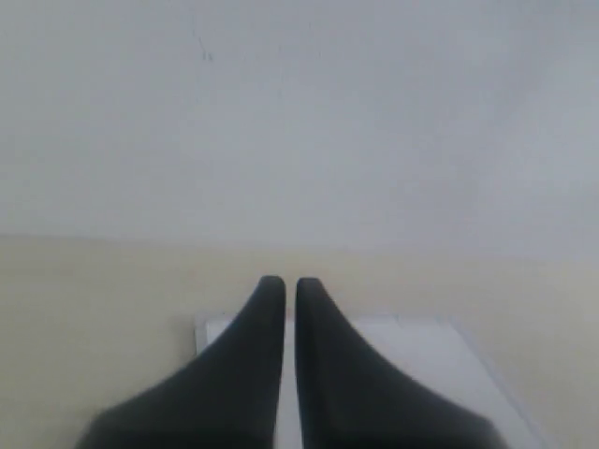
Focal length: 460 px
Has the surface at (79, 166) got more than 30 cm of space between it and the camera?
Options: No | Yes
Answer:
Yes
